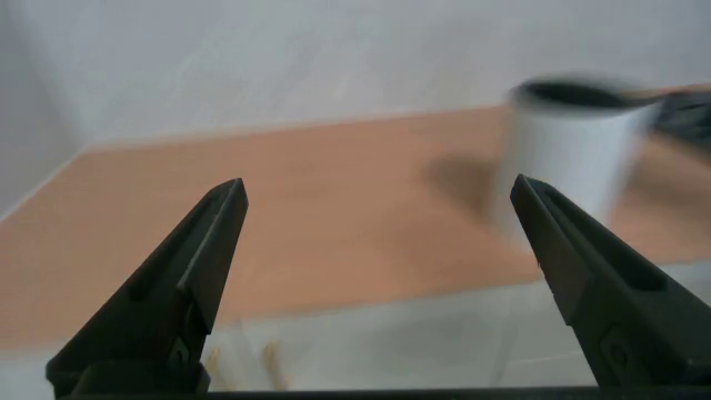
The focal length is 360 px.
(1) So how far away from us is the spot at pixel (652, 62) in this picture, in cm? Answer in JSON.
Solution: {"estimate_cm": 98.1}
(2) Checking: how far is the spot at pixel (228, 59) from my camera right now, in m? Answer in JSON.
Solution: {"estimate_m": 0.825}
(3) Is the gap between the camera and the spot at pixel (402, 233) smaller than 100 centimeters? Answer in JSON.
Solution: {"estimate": true}
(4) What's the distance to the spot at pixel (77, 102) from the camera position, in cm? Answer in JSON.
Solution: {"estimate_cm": 83.4}
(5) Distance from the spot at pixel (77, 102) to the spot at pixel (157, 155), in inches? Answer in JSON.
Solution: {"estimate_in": 8.8}
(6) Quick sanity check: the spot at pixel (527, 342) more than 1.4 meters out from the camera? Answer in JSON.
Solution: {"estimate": false}
